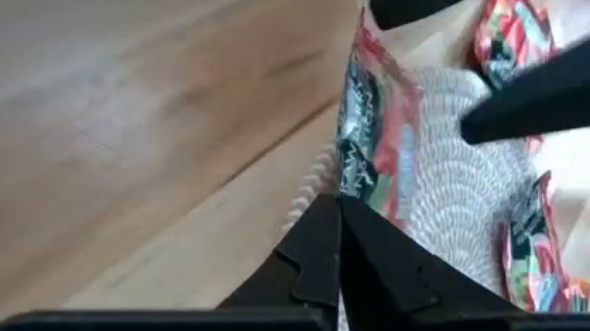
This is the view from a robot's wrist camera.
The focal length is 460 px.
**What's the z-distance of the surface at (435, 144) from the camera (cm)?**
Estimated at 19.1 centimetres.

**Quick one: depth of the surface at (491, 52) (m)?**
That's 0.222 metres.

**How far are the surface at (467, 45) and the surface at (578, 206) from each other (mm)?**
It's about 177 millimetres.

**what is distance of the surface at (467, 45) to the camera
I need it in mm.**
About 219 millimetres.

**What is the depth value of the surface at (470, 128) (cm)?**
Close to 10.4 centimetres.

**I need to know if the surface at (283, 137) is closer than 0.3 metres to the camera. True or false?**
True.

